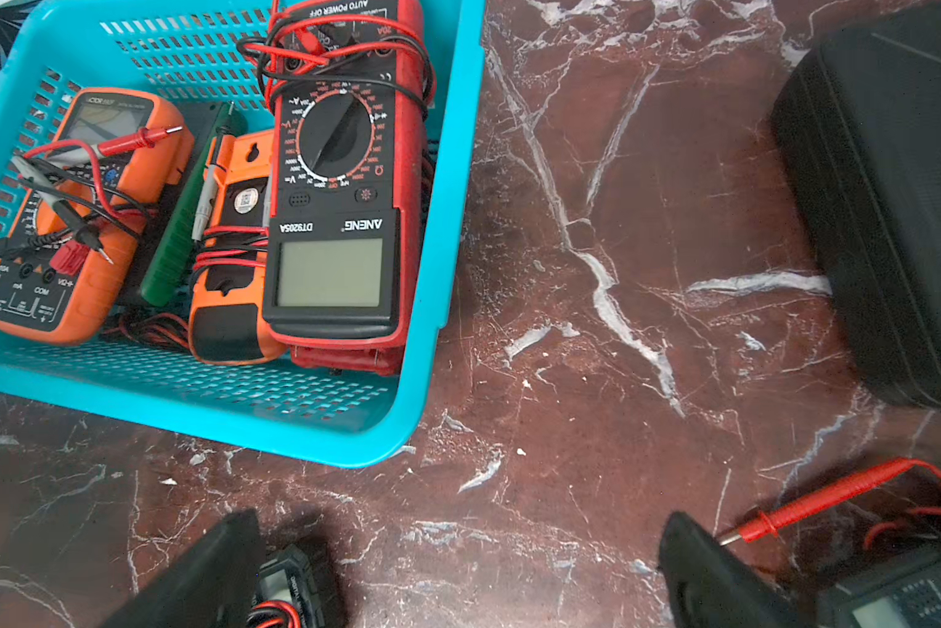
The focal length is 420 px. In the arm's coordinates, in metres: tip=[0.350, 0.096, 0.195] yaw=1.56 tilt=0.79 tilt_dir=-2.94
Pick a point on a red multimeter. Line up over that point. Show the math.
Red multimeter: at (349, 130)
Spot straight below the gripper: (513, 473)
Error right in the picture ≈ -0.075 m
Error up in the picture ≈ 0.169 m
Picture right, in the arm's axes = (cos(yaw), sin(yaw)) = (cos(1.56), sin(1.56)) = (0.011, 1.000)
Picture up, in the arm's axes = (-sin(yaw), cos(yaw)) = (-1.000, 0.011)
Move = error right × picture right + error up × picture up = -0.075 × (0.011, 1.000) + 0.169 × (-1.000, 0.011) = (-0.170, -0.073) m
New position = tip + move = (0.350, 0.096) + (-0.170, -0.073) = (0.180, 0.023) m
Distance to move = √((-0.170)² + (-0.073)²) = 0.185 m
Lined up before the move (within 0.02 m)? 0.185 ≥ 0.02, so no
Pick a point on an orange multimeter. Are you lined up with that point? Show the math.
Orange multimeter: at (230, 336)
Spot straight below the gripper: (513, 473)
Error right in the picture ≈ -0.182 m
Error up in the picture ≈ 0.079 m
Picture right, in the arm's axes = (cos(yaw), sin(yaw)) = (cos(1.56), sin(1.56)) = (0.011, 1.000)
Picture up, in the arm's axes = (-sin(yaw), cos(yaw)) = (-1.000, 0.011)
Move = error right × picture right + error up × picture up = -0.182 × (0.011, 1.000) + 0.079 × (-1.000, 0.011) = (-0.081, -0.181) m
New position = tip + move = (0.350, 0.096) + (-0.081, -0.181) = (0.269, -0.085) m
Distance to move = √((-0.081)² + (-0.181)²) = 0.198 m
Lined up (within 0.02 m)? 0.198 ≥ 0.02, so no
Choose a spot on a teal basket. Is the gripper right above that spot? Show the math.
Teal basket: at (152, 35)
Spot straight below the gripper: (513, 473)
Error right in the picture ≈ -0.255 m
Error up in the picture ≈ 0.289 m
Picture right, in the arm's axes = (cos(yaw), sin(yaw)) = (cos(1.56), sin(1.56)) = (0.011, 1.000)
Picture up, in the arm's axes = (-sin(yaw), cos(yaw)) = (-1.000, 0.011)
Move = error right × picture right + error up × picture up = -0.255 × (0.011, 1.000) + 0.289 × (-1.000, 0.011) = (-0.292, -0.252) m
New position = tip + move = (0.350, 0.096) + (-0.292, -0.252) = (0.058, -0.156) m
Distance to move = √((-0.292)² + (-0.252)²) = 0.386 m
Lined up (within 0.02 m)? 0.386 ≥ 0.02, so no
